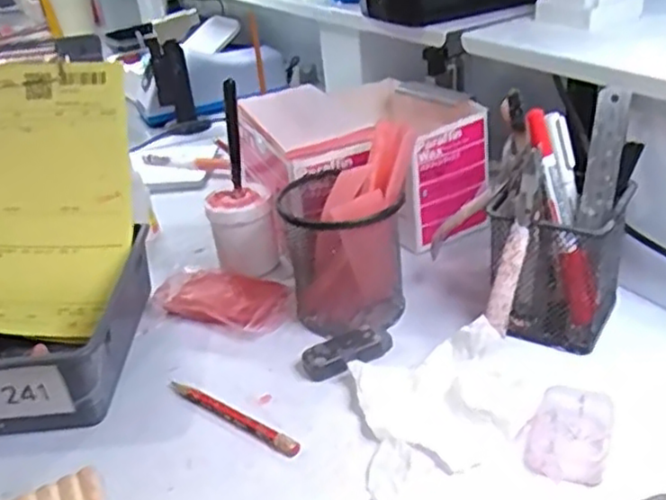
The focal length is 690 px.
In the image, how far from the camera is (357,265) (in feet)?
1.562

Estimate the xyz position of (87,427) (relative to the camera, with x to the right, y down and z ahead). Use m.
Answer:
(-0.157, 0.114, 0.442)

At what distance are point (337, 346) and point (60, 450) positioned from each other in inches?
7.32

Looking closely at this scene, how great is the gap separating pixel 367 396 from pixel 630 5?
1.219 feet

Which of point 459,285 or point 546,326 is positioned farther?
point 459,285

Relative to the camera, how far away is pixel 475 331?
42.1 cm

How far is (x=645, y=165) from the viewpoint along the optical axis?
0.463 meters

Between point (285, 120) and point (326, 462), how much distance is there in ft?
1.220

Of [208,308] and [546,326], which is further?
[208,308]

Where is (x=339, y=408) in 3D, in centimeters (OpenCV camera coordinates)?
(0.4, 10.0, 43.5)

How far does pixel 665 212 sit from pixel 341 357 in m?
0.239

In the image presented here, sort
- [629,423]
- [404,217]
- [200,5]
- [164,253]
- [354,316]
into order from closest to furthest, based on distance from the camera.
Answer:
[629,423]
[354,316]
[404,217]
[164,253]
[200,5]

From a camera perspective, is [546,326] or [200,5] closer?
[546,326]

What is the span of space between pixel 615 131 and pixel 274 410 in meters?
0.283

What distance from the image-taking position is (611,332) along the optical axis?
0.469 m

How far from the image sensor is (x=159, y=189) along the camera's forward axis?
0.754 meters

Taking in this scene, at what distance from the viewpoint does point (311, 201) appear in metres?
0.530

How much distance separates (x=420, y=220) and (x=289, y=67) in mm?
573

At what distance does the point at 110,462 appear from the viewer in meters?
0.418

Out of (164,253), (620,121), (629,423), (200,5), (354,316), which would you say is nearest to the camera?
(629,423)

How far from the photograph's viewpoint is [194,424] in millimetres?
435

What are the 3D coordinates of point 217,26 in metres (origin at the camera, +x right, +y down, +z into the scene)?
(-0.203, -0.392, 1.209)

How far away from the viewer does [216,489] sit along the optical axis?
386 mm
